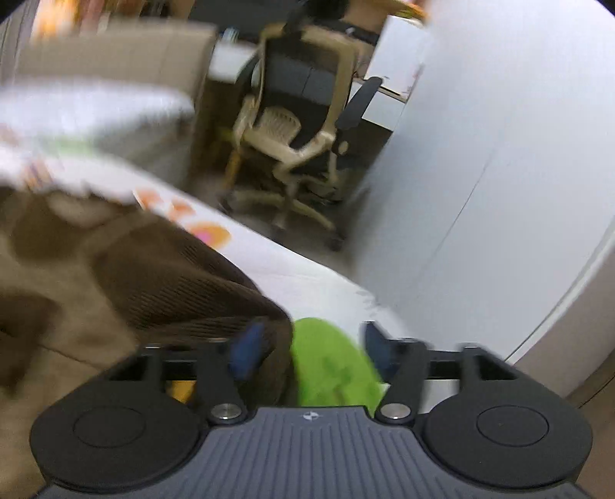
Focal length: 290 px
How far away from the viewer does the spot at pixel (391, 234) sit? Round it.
~103 cm
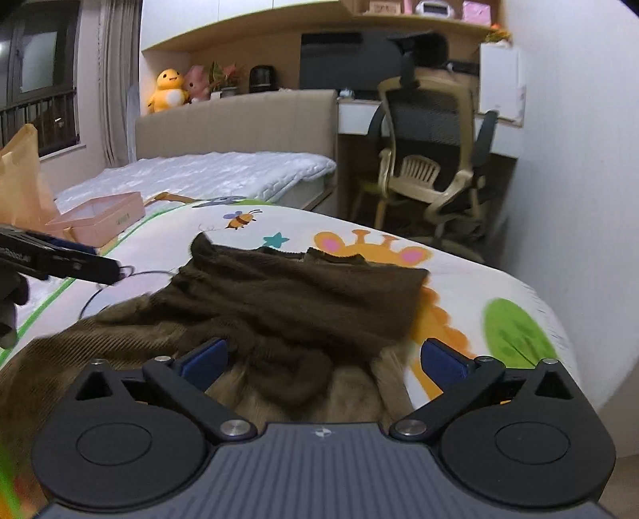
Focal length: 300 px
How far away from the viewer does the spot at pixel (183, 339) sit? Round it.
~24 cm
